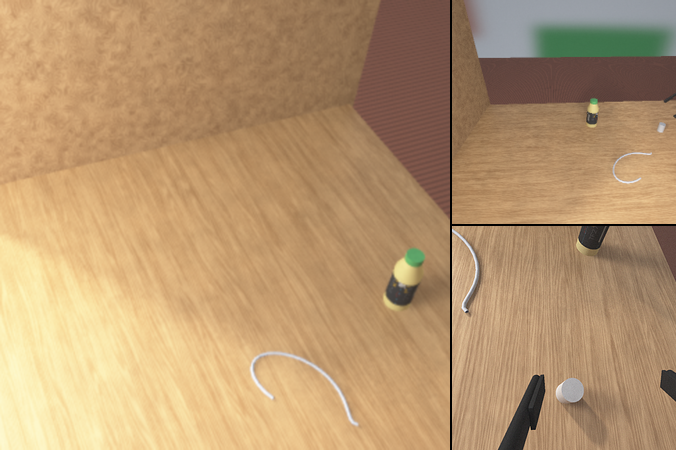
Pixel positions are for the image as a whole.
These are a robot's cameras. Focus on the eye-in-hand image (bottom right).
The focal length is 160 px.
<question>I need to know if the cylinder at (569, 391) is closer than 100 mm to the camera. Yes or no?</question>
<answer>no</answer>
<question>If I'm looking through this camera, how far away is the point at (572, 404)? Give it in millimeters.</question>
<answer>195 mm</answer>
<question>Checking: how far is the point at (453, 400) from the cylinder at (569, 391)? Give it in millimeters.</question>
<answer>122 mm</answer>
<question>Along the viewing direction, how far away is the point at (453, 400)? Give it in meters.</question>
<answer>0.171 m</answer>
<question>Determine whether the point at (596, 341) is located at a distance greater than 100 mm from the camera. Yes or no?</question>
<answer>yes</answer>
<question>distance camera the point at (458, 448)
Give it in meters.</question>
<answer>0.156 m</answer>
